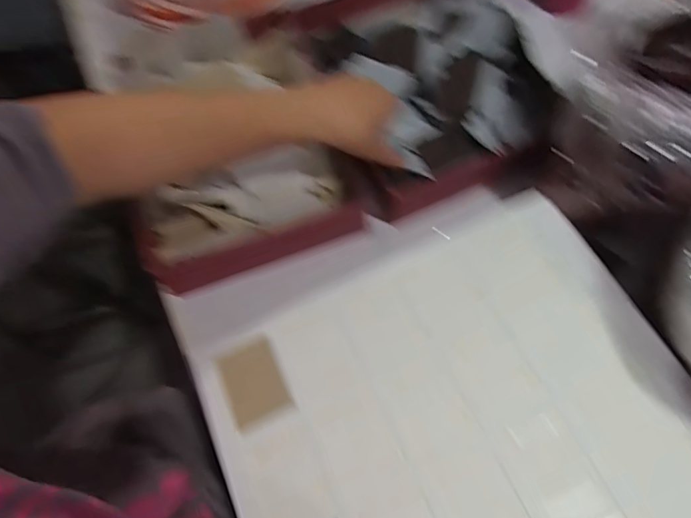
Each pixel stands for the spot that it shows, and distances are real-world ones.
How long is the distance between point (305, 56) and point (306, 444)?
0.41m

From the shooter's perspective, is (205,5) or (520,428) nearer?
(520,428)

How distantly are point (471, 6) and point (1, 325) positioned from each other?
1.30 m

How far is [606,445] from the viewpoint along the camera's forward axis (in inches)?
12.14

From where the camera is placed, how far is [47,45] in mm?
1075

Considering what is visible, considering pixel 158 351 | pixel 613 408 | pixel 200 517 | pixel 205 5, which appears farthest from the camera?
pixel 158 351

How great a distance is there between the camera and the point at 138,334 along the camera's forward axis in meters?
1.26

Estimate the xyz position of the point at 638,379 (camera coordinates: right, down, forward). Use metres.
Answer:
(0.226, 0.093, 0.326)

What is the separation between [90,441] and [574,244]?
46.5cm

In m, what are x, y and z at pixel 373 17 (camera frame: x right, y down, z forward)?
(0.038, -0.298, 0.586)

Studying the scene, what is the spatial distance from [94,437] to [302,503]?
213 mm

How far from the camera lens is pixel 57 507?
237 millimetres

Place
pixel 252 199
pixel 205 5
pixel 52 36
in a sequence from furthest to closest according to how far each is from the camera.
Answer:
1. pixel 52 36
2. pixel 205 5
3. pixel 252 199

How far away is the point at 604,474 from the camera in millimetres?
301

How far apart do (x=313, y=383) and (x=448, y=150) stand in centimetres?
27.1

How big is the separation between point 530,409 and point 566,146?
0.756ft

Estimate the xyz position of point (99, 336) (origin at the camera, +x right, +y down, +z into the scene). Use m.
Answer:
(-0.646, 0.210, 1.251)

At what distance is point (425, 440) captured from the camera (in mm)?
338

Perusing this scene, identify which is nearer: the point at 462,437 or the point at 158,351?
the point at 462,437

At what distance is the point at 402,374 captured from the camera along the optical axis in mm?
344

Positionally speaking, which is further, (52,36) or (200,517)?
(52,36)

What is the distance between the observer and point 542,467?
31.5cm

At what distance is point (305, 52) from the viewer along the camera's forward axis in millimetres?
528
